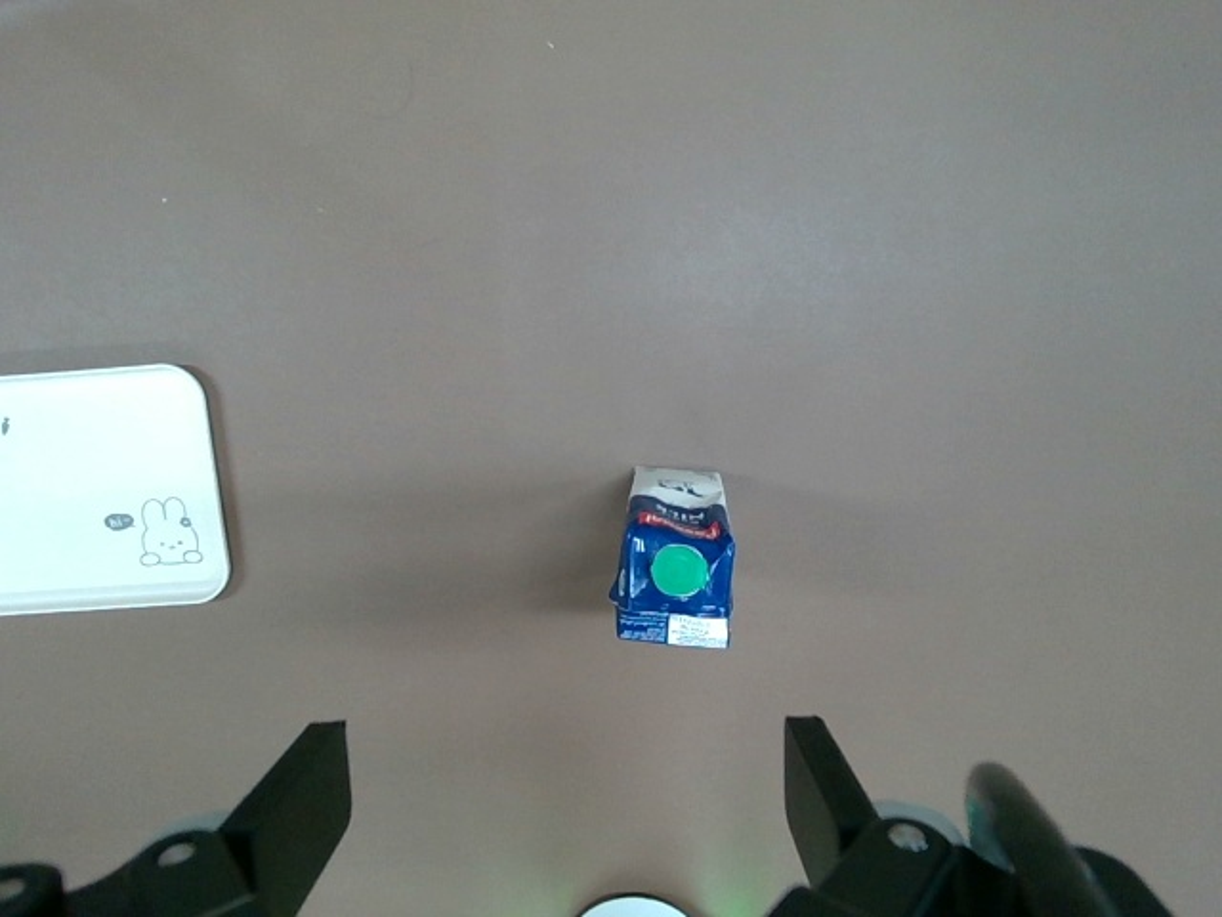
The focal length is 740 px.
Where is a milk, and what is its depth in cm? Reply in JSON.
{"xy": [674, 558], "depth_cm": 45.7}
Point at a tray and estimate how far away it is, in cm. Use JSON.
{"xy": [96, 488], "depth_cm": 67.2}
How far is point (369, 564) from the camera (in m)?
0.678
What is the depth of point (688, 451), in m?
0.653
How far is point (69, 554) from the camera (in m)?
0.682
